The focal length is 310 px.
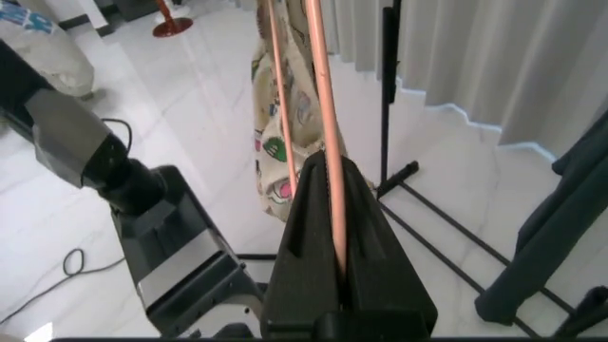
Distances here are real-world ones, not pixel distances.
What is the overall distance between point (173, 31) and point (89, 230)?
2.101m

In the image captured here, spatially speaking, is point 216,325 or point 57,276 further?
point 57,276

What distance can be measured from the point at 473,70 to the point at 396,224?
79.2 cm

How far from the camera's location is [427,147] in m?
1.419

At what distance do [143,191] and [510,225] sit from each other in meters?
1.184

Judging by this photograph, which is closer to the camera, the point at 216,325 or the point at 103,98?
the point at 216,325

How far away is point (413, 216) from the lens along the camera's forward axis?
1194mm

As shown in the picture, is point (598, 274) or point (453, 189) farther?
point (453, 189)

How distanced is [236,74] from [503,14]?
156.7cm

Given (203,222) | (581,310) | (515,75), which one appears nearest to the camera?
(203,222)

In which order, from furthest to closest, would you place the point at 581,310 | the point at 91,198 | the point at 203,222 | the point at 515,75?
1. the point at 91,198
2. the point at 515,75
3. the point at 581,310
4. the point at 203,222

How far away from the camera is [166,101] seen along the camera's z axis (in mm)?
2051

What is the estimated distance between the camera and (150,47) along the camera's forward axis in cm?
268.4

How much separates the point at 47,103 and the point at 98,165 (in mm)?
102

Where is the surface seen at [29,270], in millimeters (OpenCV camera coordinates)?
(-1192, 436, 1327)

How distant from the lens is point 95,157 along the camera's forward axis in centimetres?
43.7

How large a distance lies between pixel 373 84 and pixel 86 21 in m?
3.325

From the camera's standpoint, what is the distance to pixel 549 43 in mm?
1036

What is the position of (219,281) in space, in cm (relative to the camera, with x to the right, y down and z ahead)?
(-12.5, 17.0, 47.0)

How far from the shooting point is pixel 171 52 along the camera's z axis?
254.5 centimetres

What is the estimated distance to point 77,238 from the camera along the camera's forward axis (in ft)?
4.551

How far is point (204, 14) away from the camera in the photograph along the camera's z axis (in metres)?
2.946

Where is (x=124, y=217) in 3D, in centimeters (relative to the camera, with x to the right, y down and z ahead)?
(-31.5, 8.2, 54.3)
